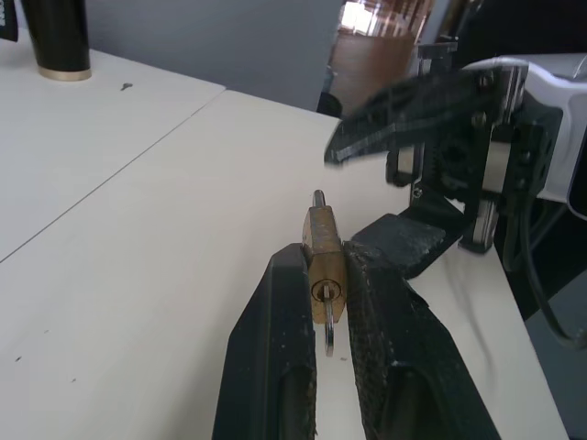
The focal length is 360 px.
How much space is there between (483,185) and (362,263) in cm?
8.0

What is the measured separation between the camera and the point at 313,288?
0.097 meters

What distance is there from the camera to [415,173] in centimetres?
15.3

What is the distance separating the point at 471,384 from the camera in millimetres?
59

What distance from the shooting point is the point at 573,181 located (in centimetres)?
13.3

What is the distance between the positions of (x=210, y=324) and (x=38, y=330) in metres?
0.100

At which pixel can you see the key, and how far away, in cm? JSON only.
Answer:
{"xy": [330, 325], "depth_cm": 9.2}

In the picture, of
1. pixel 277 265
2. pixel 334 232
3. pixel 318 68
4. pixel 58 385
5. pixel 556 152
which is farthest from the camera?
pixel 318 68

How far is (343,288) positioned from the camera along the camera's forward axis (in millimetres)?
96

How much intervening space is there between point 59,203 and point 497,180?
0.322 meters

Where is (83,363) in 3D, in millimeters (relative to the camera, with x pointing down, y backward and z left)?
(80, -202, 118)

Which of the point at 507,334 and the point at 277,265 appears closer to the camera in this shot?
the point at 277,265

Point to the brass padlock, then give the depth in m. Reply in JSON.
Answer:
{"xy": [323, 259], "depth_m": 0.093}

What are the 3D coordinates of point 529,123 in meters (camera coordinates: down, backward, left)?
(-0.034, -0.121, -0.080)

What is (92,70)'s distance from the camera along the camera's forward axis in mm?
574

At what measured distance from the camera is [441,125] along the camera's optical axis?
0.128 m

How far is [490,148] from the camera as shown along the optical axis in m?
0.130

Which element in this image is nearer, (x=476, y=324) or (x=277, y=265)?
(x=277, y=265)

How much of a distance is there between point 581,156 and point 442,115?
0.181ft
